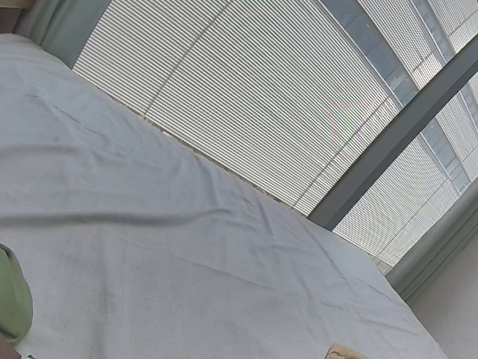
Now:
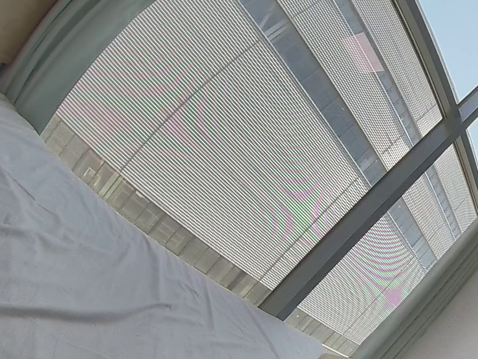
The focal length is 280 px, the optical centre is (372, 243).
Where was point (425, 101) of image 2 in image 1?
[464, 9]
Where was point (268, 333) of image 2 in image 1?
[320, 241]
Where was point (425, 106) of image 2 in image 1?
[462, 16]
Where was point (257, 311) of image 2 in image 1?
[307, 222]
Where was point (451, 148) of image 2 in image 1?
out of view
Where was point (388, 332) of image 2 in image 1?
[430, 245]
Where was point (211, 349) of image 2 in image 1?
[273, 252]
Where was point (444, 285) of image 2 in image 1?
out of view
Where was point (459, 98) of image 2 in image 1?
out of view
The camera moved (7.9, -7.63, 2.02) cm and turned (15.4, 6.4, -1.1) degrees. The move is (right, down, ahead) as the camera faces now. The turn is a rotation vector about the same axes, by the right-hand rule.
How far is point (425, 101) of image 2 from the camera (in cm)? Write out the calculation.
Match in image 1: (464, 9)
Lens distortion: too large to triangulate
Estimated depth ~ 163.8 cm
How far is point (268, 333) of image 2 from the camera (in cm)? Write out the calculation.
Match in image 1: (320, 241)
Lens distortion: too large to triangulate
Estimated depth ~ 114.4 cm
